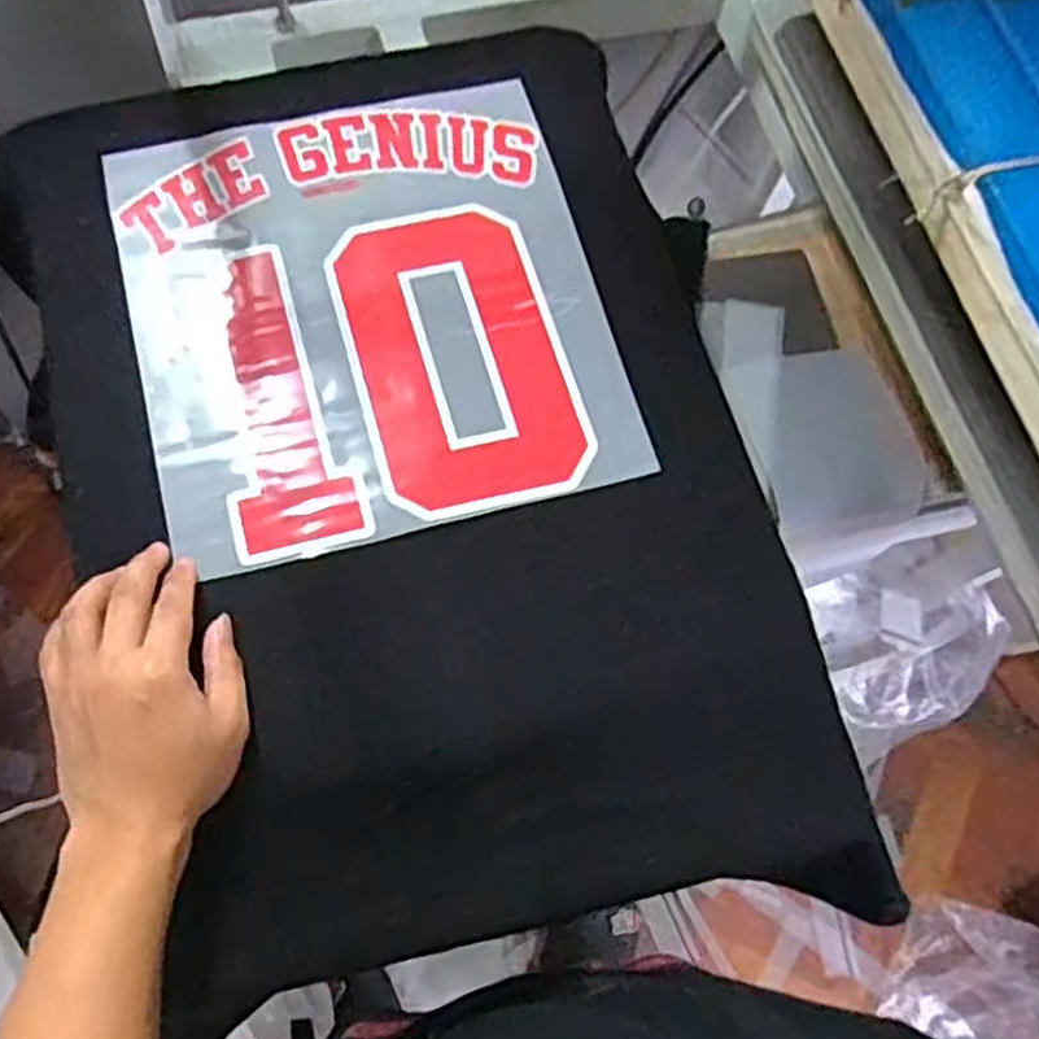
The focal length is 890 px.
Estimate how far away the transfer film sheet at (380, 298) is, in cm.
58.8
